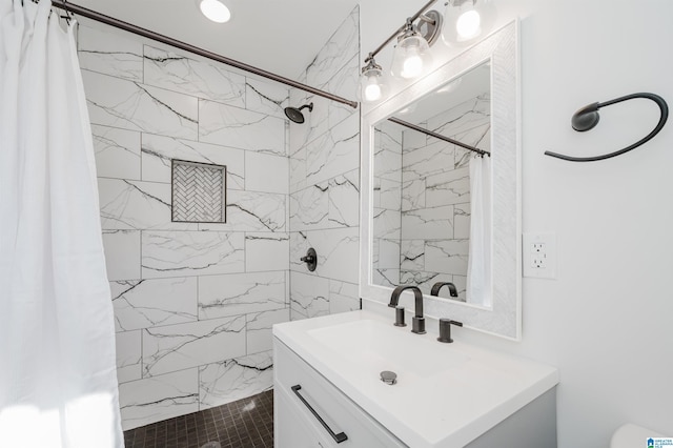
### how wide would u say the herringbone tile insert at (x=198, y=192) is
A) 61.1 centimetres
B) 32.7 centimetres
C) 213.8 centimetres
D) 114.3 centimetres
B) 32.7 centimetres

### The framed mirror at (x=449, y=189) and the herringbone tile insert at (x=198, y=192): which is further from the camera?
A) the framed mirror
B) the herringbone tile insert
B) the herringbone tile insert

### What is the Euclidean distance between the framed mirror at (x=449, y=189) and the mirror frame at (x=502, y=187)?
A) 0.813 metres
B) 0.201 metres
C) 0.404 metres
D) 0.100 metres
B) 0.201 metres

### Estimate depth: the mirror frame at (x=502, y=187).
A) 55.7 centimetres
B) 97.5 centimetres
B) 97.5 centimetres

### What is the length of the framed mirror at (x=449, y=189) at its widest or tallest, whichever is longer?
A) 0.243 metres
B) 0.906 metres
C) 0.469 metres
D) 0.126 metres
B) 0.906 metres

